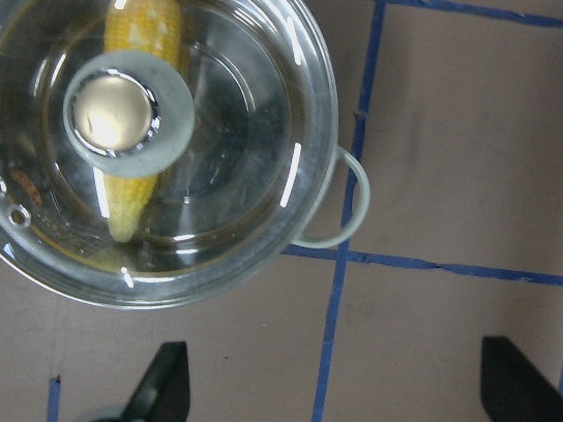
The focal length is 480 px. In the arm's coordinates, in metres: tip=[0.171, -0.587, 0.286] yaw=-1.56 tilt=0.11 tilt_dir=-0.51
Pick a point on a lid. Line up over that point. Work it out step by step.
Lid: pixel (150, 102)
Going straight down, the gripper lands at: (293, 234)
Offset right in the image ≈ -0.078 m
Offset up in the image ≈ 0.095 m
Image right, in the arm's axes = (cos(yaw), sin(yaw)) = (cos(-1.56), sin(-1.56)) = (0.011, -1.000)
Image up, in the arm's axes = (-sin(yaw), cos(yaw)) = (1.000, 0.011)
Move = offset right * image right + offset up * image up = -0.078 * (0.011, -1.000) + 0.095 * (1.000, 0.011) = (0.094, 0.079) m
Target = tip + move = (0.171, -0.587) + (0.094, 0.079) = (0.265, -0.508) m
Distance to move = sqrt(0.094^2 + 0.079^2) = 0.123 m
Lined up already (within 0.02 m)? 0.123 >= 0.02, so no
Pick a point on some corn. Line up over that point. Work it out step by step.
Corn: pixel (147, 25)
Going straight down, the gripper lands at: (293, 234)
Offset right in the image ≈ -0.102 m
Offset up in the image ≈ 0.162 m
Image right, in the arm's axes = (cos(yaw), sin(yaw)) = (cos(-1.56), sin(-1.56)) = (0.011, -1.000)
Image up, in the arm's axes = (-sin(yaw), cos(yaw)) = (1.000, 0.011)
Move = offset right * image right + offset up * image up = -0.102 * (0.011, -1.000) + 0.162 * (1.000, 0.011) = (0.161, 0.104) m
Target = tip + move = (0.171, -0.587) + (0.161, 0.104) = (0.332, -0.483) m
Distance to move = sqrt(0.161^2 + 0.104^2) = 0.192 m
Lined up already (within 0.02 m)? 0.192 >= 0.02, so no
